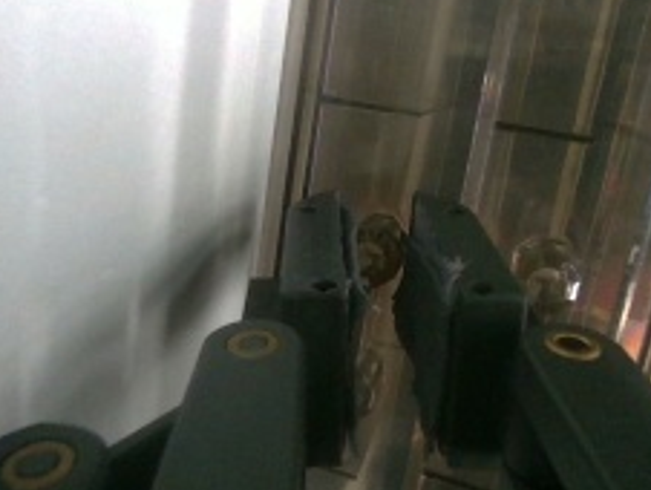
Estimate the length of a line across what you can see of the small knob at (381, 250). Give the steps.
Real size ≈ 1.1 cm
Edges: (381, 214), (381, 286)
Size in pixels = 286 − 214 = 72 px
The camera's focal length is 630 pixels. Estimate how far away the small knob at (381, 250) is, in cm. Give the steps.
Distance from the camera = focal length × real size ÷ size in pixels = 630 × 1.1 ÷ 72 = 9.6 cm
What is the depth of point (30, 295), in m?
0.068
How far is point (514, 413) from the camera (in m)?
0.073
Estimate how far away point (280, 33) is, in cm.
11.6
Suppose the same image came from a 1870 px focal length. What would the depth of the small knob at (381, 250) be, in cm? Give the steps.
Distance from the camera = focal length × real size ÷ size in pixels = 1870 × 1.1 ÷ 72 = 28.6 cm
